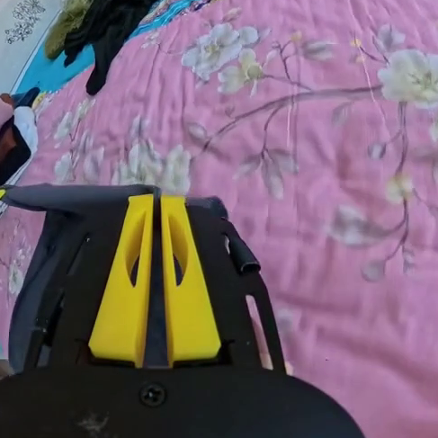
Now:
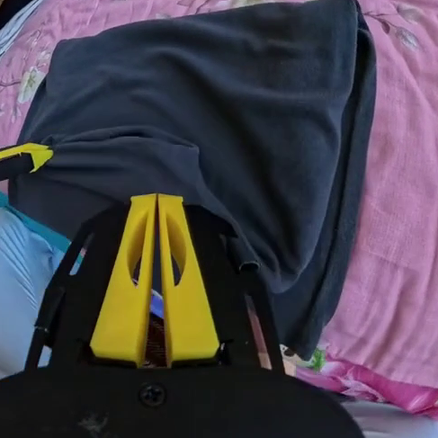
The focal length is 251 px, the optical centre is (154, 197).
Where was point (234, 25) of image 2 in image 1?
hidden
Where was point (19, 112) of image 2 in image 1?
[10, 300]
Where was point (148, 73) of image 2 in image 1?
hidden
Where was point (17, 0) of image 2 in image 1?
out of view
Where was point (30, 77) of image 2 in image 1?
[14, 272]
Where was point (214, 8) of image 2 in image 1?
hidden
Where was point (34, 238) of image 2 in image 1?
hidden
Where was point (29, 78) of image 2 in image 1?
[13, 272]
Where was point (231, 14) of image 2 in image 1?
hidden
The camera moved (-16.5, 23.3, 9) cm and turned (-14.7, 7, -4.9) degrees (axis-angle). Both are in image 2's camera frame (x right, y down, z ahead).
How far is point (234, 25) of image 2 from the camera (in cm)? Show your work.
In image 1: hidden, so can't triangulate
Estimated depth ≈ 19.5 cm
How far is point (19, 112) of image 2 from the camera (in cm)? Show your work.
In image 1: (10, 300)
Lens distortion: too large to triangulate
Estimated depth ≈ 41.0 cm
